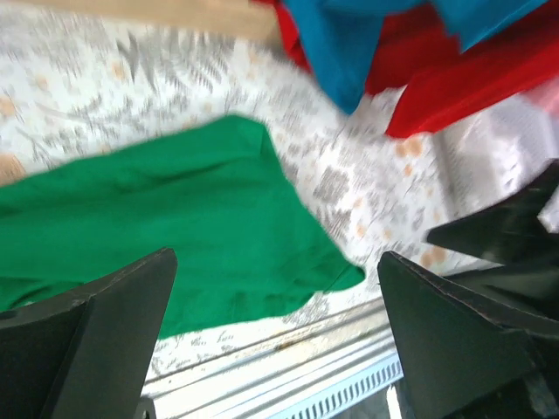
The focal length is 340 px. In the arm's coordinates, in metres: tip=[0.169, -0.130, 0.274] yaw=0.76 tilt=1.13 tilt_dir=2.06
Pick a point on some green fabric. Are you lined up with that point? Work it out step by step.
Green fabric: at (204, 192)
Where the gripper would land if it went straight down: (156, 267)
Gap right in the image ≈ 0.039 m
Gap up in the image ≈ 0.083 m
Image right, in the arm's axes = (cos(yaw), sin(yaw)) = (cos(0.76), sin(0.76)) = (0.725, 0.689)
Image up, in the arm's axes = (-sin(yaw), cos(yaw)) = (-0.689, 0.725)
Move = gap right × image right + gap up × image up = 0.039 × (0.725, 0.689) + 0.083 × (-0.689, 0.725) = (-0.029, 0.087) m
Target = tip + move = (0.169, -0.130) + (-0.029, 0.087) = (0.140, -0.043) m
Length of the move = √((-0.029)² + 0.087²) = 0.092 m
Lined up (within 0.02 m)? 0.092 ≥ 0.02, so no
